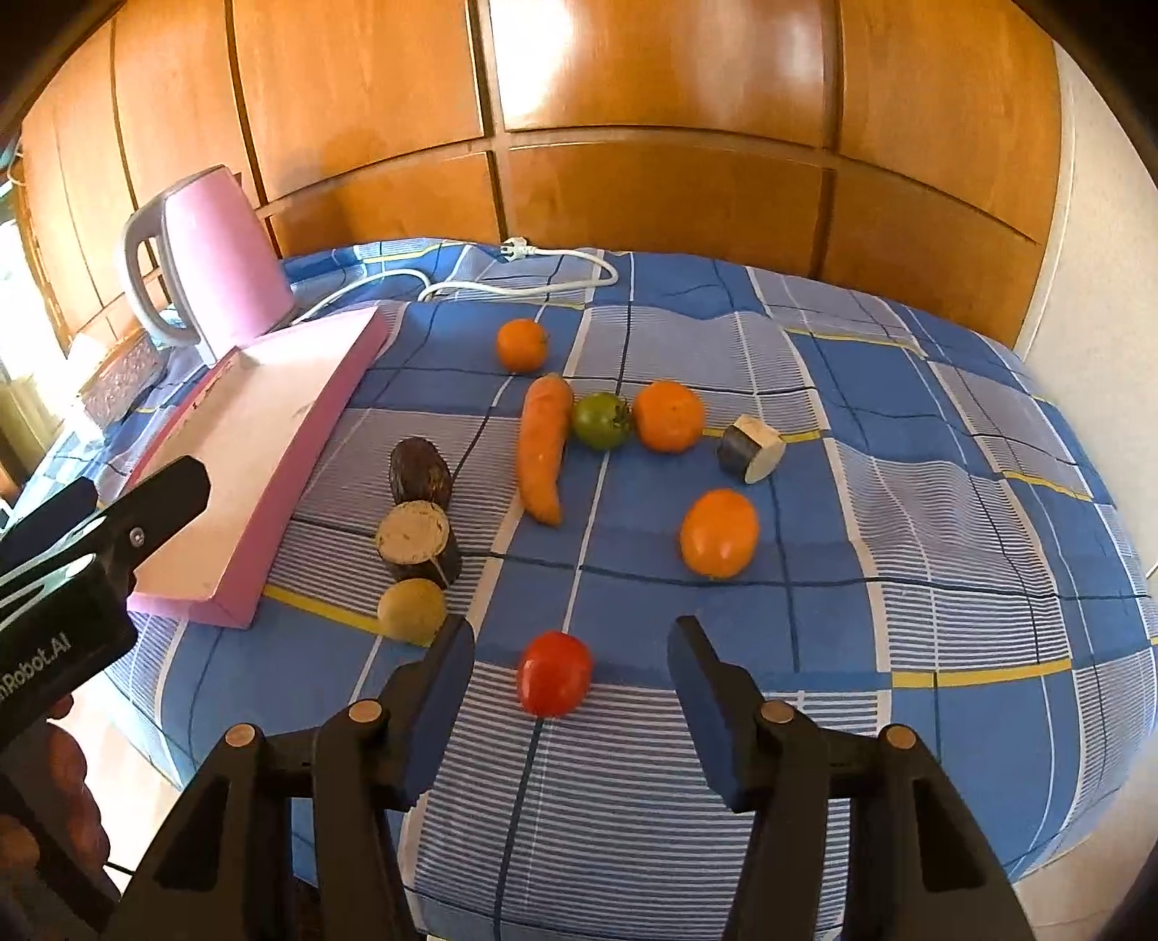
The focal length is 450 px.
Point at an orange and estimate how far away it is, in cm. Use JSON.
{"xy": [721, 527], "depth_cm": 17.5}
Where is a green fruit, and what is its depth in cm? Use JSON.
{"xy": [601, 420], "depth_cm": 23.0}
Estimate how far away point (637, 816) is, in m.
0.12
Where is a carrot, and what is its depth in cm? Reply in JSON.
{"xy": [544, 423], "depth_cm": 23.3}
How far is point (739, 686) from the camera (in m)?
0.08
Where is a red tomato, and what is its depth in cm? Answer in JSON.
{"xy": [552, 677], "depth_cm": 14.2}
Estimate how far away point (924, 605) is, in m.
0.15
